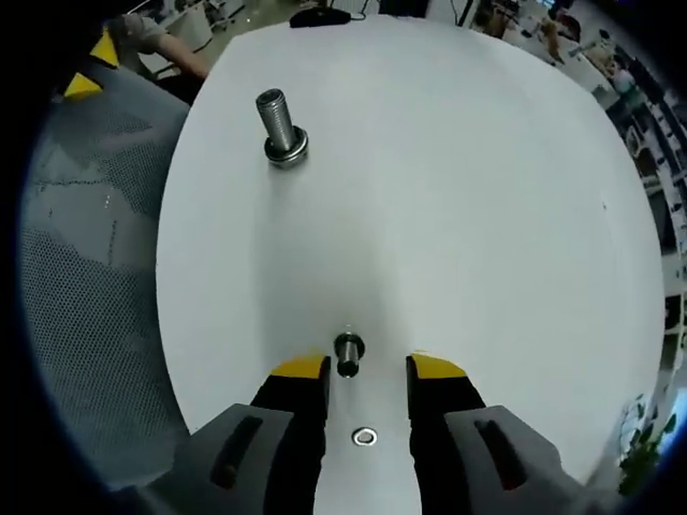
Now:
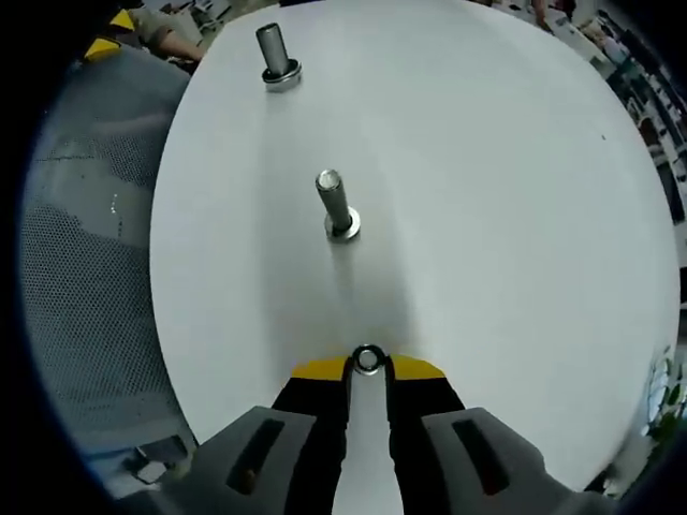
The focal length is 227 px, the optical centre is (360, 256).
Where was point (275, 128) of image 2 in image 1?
[280, 222]
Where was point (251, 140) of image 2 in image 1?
[256, 232]
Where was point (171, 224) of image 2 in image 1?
[179, 305]
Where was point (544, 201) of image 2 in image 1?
[530, 303]
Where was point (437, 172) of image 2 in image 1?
[435, 290]
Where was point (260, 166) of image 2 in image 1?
[267, 269]
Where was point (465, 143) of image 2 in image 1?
[467, 253]
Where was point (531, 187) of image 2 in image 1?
[521, 292]
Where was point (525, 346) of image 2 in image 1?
hidden
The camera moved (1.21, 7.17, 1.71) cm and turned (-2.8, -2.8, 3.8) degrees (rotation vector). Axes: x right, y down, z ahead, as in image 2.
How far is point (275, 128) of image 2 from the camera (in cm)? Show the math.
Same point in image 1: (280, 222)
Lens distortion: too large to triangulate
Depth ≈ 15.0 cm
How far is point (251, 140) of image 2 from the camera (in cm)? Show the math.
Same point in image 1: (256, 232)
Lens distortion: too large to triangulate
Depth ≈ 14.9 cm
